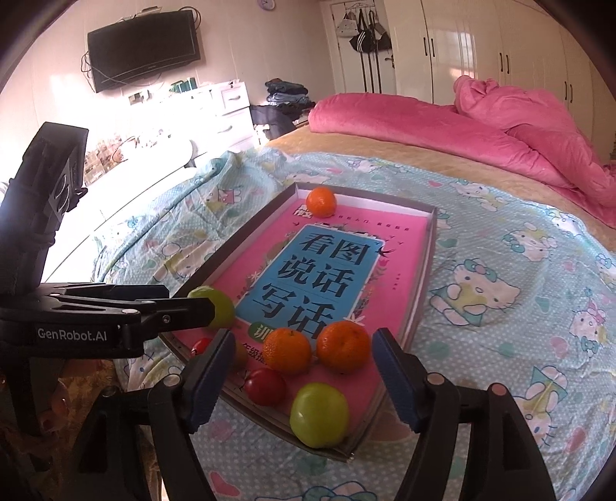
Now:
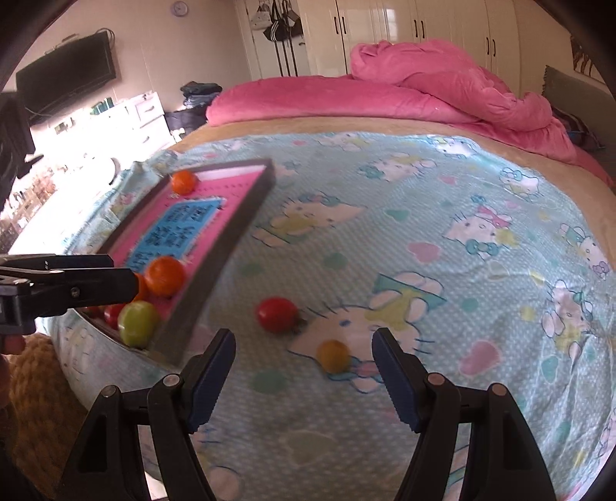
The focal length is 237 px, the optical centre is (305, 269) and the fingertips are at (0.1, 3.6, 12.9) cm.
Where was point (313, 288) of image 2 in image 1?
[493, 378]
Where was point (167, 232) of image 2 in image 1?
[312, 268]
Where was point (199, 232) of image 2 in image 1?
[364, 281]
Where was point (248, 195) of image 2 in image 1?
[426, 251]
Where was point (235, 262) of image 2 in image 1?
[420, 337]
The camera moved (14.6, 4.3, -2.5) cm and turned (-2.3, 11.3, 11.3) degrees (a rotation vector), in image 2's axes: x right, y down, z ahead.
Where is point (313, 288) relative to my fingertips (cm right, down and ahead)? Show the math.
In image 1: (493, 378)
Lens distortion: too large to triangulate
Depth by eye ≈ 20.6 cm
Right of the camera = (x − centre x) × depth ÷ focal length = (313 − 305) × 20.6 ÷ 237 = 0.7 cm
Down from the camera = (y − centre y) × depth ÷ focal length = (288 − 269) × 20.6 ÷ 237 = 1.7 cm
Offset = (right, down, depth) − fingertips = (0.7, 1.7, 20.6) − (0.1, 3.6, 12.9) = (0.6, -1.9, 7.7) cm
Between the fingers? no
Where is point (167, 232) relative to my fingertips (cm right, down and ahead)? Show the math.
In image 1: (312, 268)
Lens distortion: too large to triangulate
Depth by eye ≈ 28.7 cm
Right of the camera ≈ -19.3 cm
Down from the camera ≈ -5.1 cm
Offset = (right, down, depth) − fingertips = (-19.3, -5.1, 28.7) − (0.1, 3.6, 12.9) = (-19.4, -8.7, 15.8) cm
Between the fingers? no
